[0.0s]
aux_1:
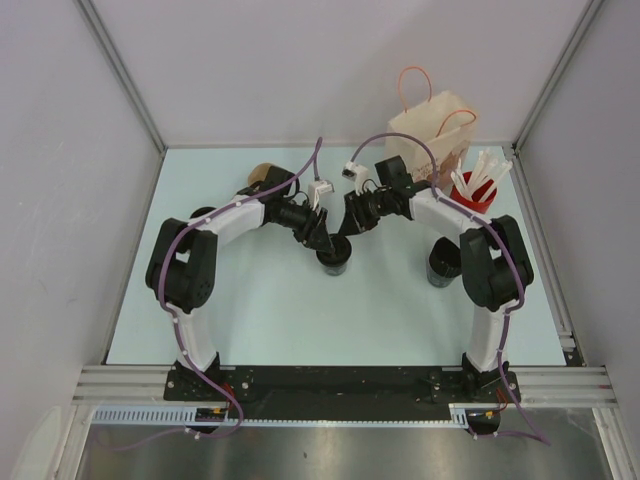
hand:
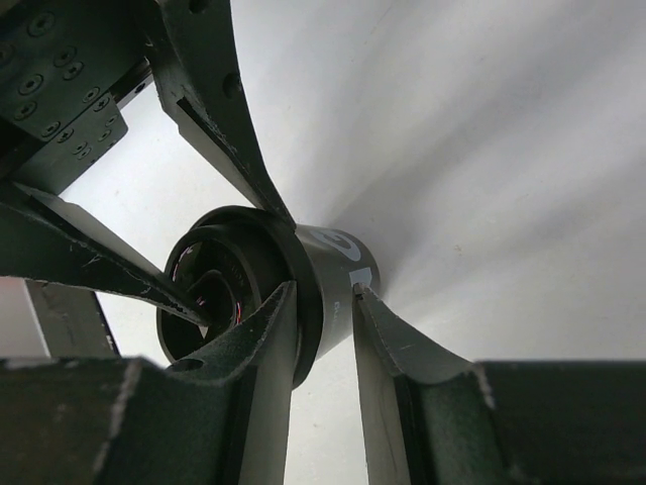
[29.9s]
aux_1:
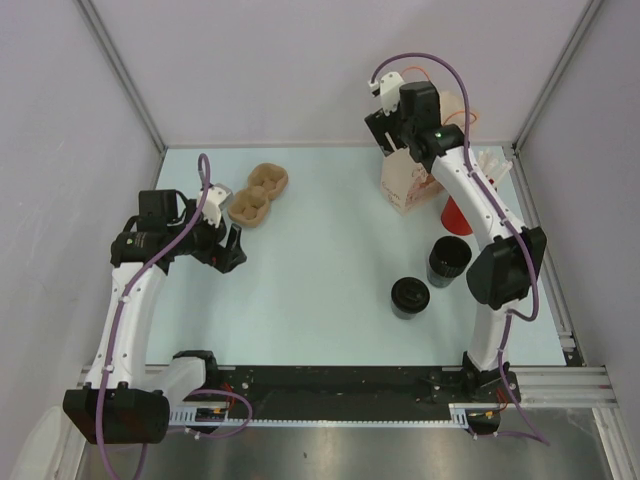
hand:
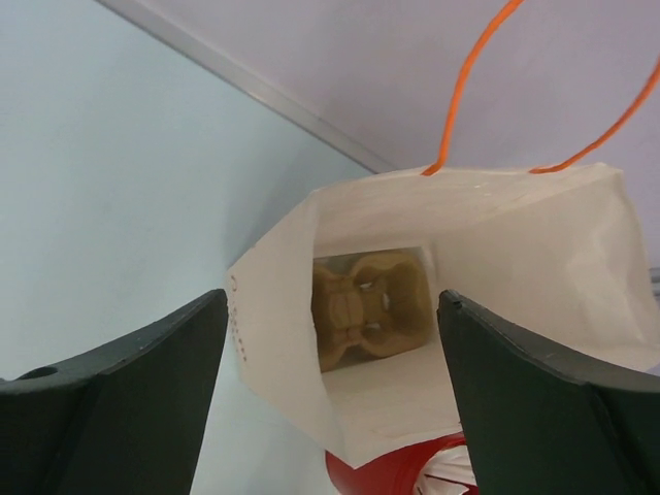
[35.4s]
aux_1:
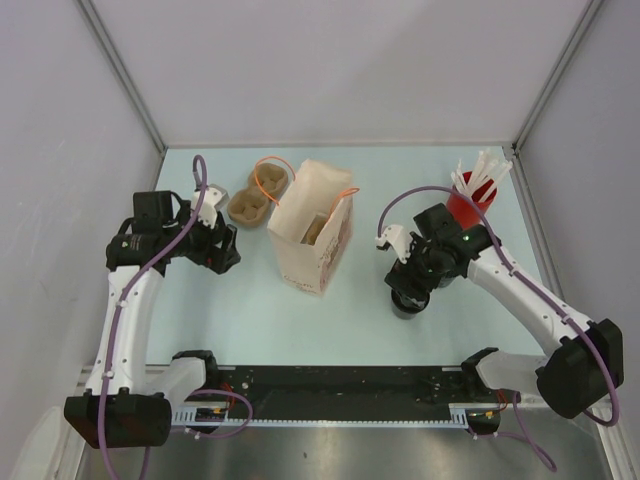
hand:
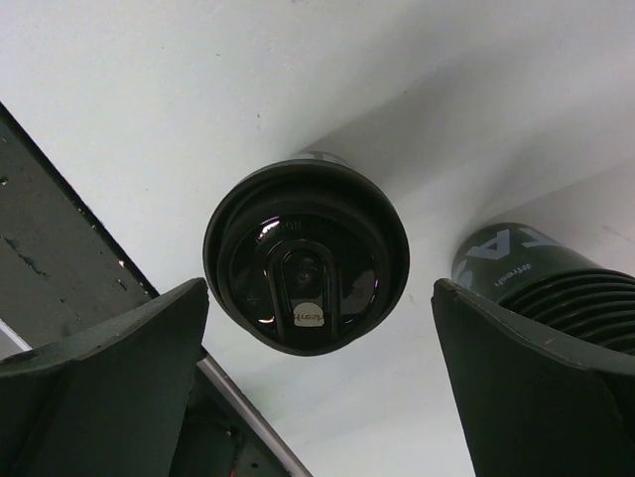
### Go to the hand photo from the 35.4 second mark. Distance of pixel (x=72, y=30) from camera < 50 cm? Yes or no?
Yes

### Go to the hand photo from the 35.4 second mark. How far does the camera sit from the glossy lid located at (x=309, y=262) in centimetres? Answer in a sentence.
In camera coordinates, the glossy lid located at (x=309, y=262) has a depth of 15.4 cm.

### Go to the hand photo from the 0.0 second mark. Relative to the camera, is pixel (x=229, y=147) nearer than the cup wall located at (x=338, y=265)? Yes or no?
Yes

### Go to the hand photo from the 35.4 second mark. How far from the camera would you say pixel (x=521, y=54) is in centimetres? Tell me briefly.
The distance between the lens and pixel (x=521, y=54) is 21.4 cm.

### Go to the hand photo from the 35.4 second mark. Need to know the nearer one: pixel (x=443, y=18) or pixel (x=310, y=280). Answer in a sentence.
Between pixel (x=443, y=18) and pixel (x=310, y=280), the one that comes first in depth is pixel (x=310, y=280).

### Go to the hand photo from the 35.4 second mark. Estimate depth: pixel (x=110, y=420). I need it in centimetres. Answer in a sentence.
Relative to the camera, pixel (x=110, y=420) sits at a depth of 8.2 cm.

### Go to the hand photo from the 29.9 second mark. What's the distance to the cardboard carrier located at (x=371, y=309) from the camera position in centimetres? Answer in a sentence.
The camera depth at the cardboard carrier located at (x=371, y=309) is 42.6 cm.

